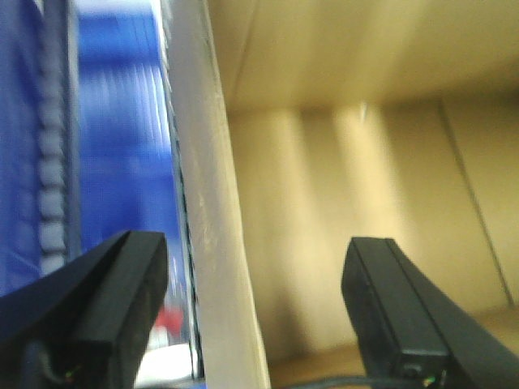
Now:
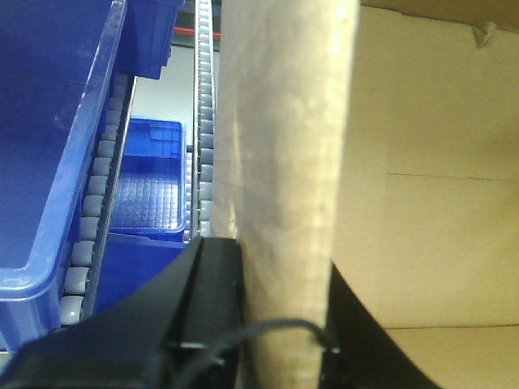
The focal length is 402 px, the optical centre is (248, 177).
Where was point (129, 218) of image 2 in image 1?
[115, 134]
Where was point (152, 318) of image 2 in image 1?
on the gripper
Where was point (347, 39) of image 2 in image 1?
moved
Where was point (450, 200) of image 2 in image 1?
out of view
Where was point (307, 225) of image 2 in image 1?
moved
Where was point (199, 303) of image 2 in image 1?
on the gripper
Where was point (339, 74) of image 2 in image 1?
moved
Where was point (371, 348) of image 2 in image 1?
on the gripper
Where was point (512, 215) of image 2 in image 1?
out of view
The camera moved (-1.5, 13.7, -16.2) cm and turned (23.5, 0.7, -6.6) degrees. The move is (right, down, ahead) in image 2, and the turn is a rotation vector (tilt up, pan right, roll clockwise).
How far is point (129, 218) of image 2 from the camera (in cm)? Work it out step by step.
In image 1: (115, 134)
Lens distortion: small
Corrected for the turn = (115, 134) rotated by (-23.5, -0.7, 6.6) degrees = (101, 286)
Disparity in y = 286 - 218 = 68 px
Pixels from centre = 286 - 177 = 109 px
Depth = (focal length · move down - pixels from centre · move ahead) / disparity = (402 · 13.7 - 109 · (-16.2)) / 68 = (5507.4 - (-1765.8)) / 68 = 7273.2 / 68 = 107.0 cm
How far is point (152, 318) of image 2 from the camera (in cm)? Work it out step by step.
In image 1: it moves with the camera, so can't triangulate
Estimated depth ≈ 7.2 cm
